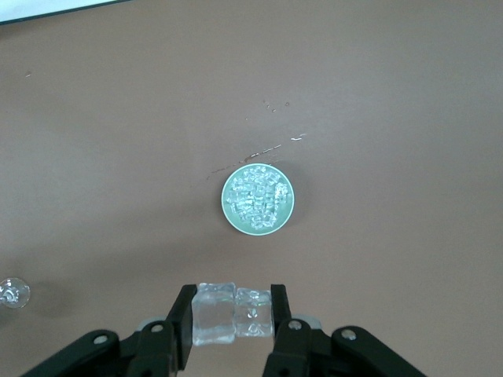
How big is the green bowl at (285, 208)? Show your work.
True span ≈ 13.7 cm
Edges: (257, 163), (257, 235)
Span in pixels = 235 − 163 = 72 px
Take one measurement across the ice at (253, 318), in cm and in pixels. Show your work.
True span ≈ 2.3 cm
Edges: (253, 290), (253, 336)
Span in pixels = 336 − 290 = 46 px
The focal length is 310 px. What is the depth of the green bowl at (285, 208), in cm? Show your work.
Depth = focal length × true span ÷ span in pixels = 310 × 13.7 ÷ 72 = 59.0 cm
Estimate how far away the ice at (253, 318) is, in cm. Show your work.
Depth = focal length × true span ÷ span in pixels = 310 × 2.3 ÷ 46 = 15.5 cm
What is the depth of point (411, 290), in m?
0.630
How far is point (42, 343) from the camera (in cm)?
66.2
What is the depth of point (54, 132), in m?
0.611
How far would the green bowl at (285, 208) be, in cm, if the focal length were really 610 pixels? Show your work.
Depth = focal length × true span ÷ span in pixels = 610 × 13.7 ÷ 72 = 116.1 cm
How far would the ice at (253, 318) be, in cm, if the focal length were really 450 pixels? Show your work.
Depth = focal length × true span ÷ span in pixels = 450 × 2.3 ÷ 46 = 22.5 cm
